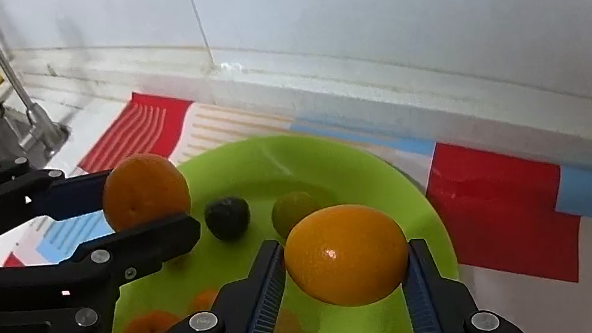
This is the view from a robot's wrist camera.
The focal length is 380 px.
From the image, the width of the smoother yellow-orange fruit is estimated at 4 cm.
